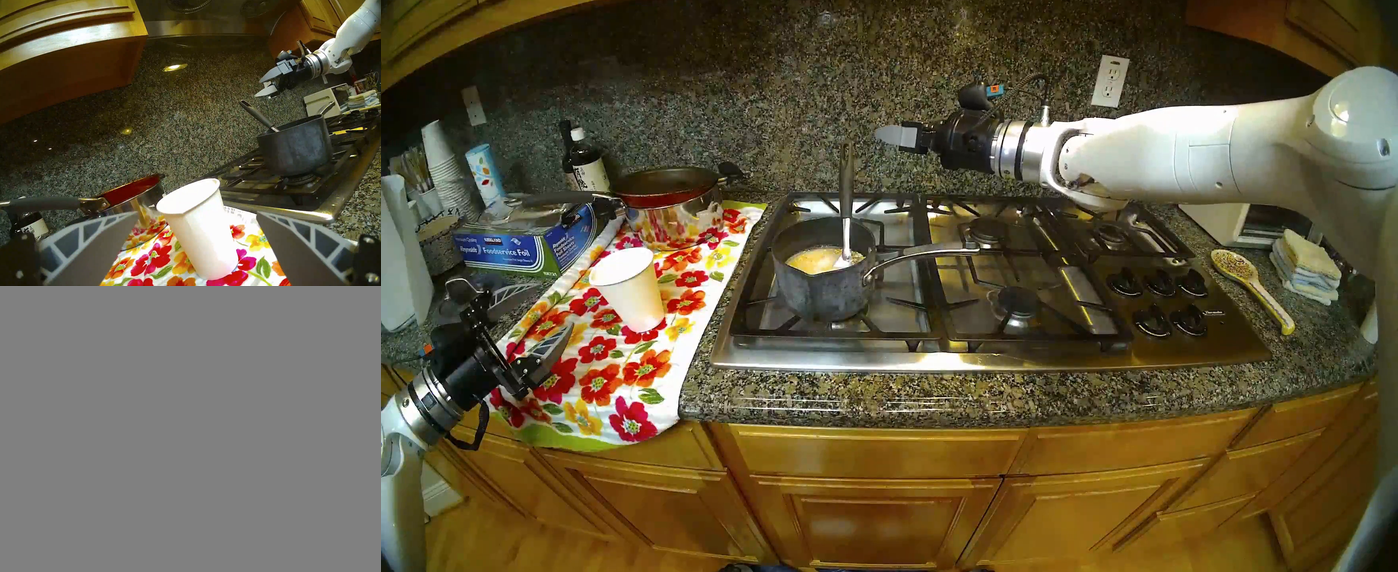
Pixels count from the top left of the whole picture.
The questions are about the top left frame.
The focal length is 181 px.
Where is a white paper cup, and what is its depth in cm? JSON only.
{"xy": [199, 227], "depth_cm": 18.9}
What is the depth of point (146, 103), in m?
0.69
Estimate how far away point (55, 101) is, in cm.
52.2
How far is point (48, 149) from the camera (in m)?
0.53
